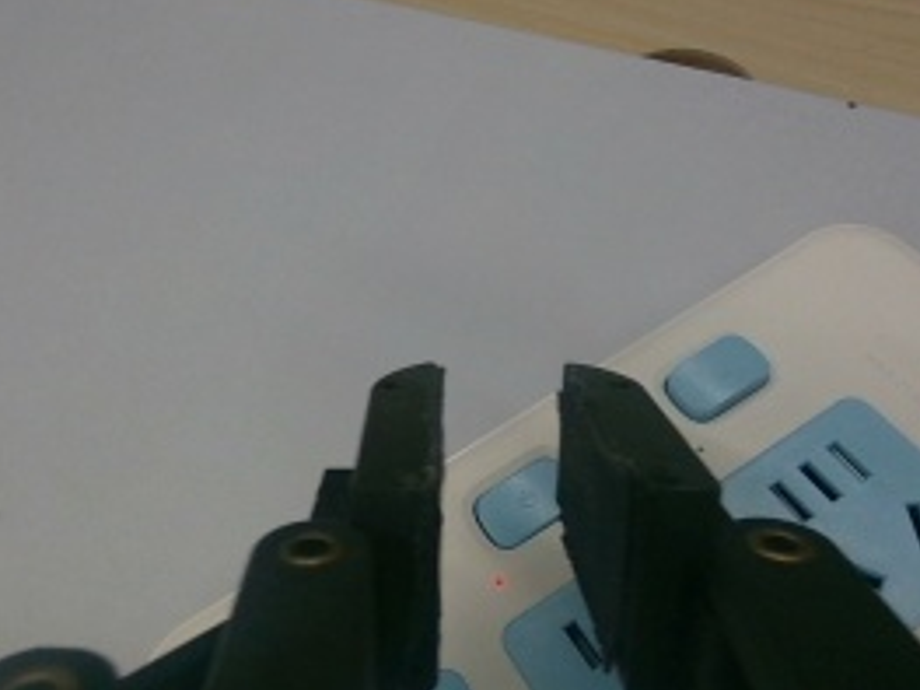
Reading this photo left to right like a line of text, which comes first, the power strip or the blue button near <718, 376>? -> the blue button
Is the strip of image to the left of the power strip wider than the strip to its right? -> yes
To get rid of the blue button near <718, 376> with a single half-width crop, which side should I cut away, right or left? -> right
